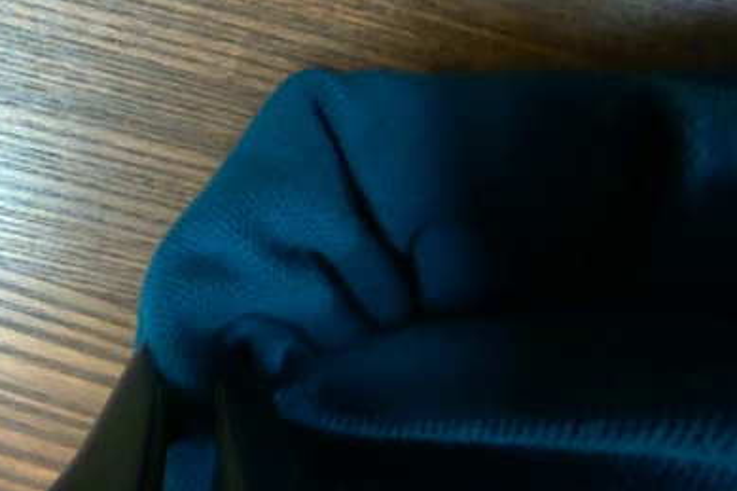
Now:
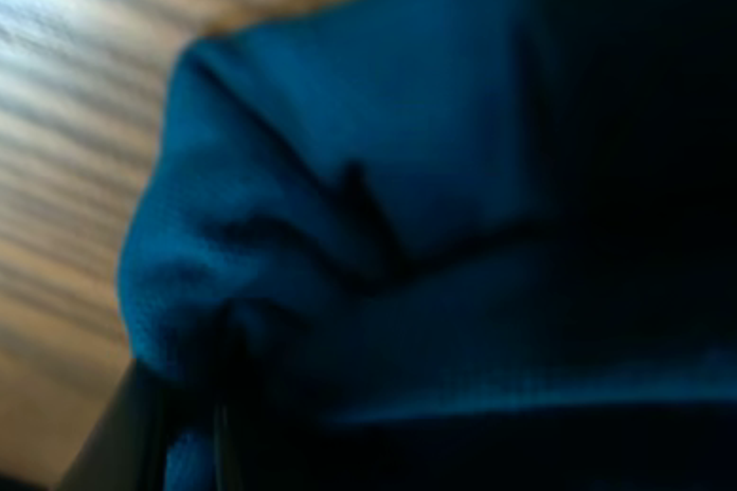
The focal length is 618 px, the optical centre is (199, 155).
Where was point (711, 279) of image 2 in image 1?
out of view
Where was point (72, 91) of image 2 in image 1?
out of view
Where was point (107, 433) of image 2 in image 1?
on the gripper
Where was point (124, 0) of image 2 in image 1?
out of view
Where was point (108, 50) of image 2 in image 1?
out of view
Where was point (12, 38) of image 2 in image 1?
out of view
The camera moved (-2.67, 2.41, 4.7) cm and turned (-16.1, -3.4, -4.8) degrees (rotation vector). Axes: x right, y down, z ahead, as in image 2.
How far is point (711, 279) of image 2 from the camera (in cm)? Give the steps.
In image 1: out of view, so can't triangulate
Depth by eye ≈ 9.4 cm
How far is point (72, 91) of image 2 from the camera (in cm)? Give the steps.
In image 1: out of view, so can't triangulate
Depth by eye ≈ 11.1 cm
